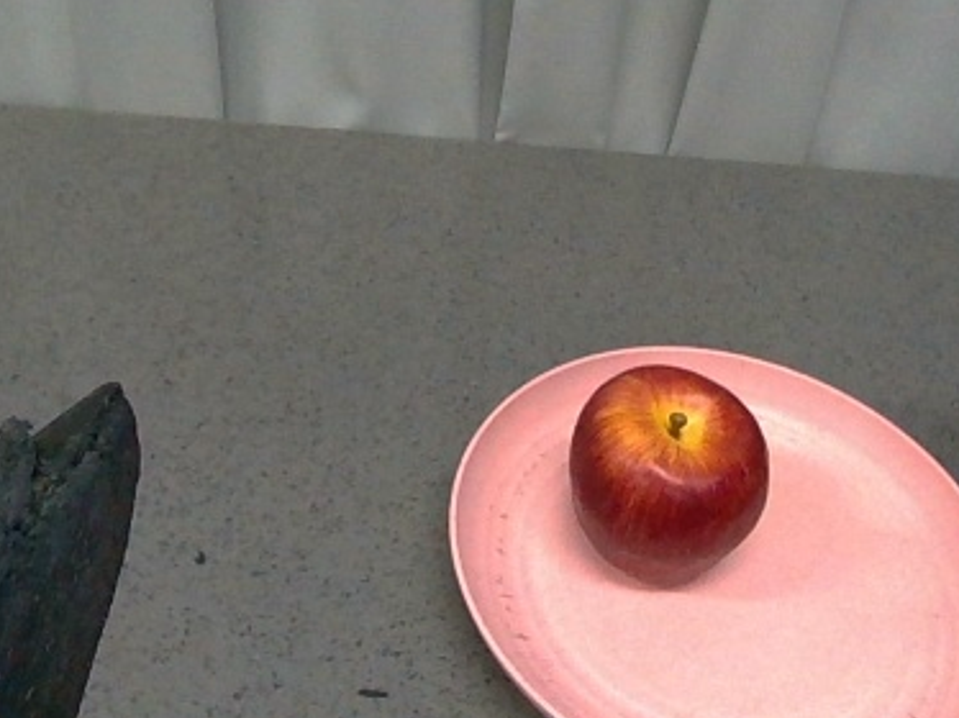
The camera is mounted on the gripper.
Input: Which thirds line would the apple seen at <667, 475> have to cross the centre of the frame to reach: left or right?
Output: left
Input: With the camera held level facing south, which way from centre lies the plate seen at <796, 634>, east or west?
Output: west
